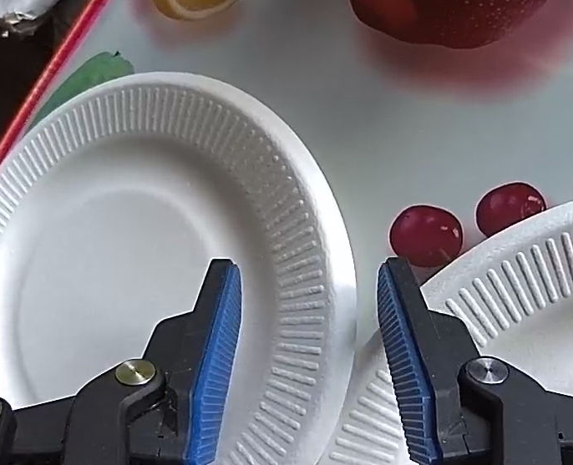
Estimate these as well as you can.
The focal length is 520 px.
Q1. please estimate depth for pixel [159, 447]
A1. around 7.0 cm

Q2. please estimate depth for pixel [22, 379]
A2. around 18.1 cm

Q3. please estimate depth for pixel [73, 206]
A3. around 19.3 cm

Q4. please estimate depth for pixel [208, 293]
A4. around 11.0 cm

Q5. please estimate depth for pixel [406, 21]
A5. around 16.2 cm

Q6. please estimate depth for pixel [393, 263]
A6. around 11.8 cm

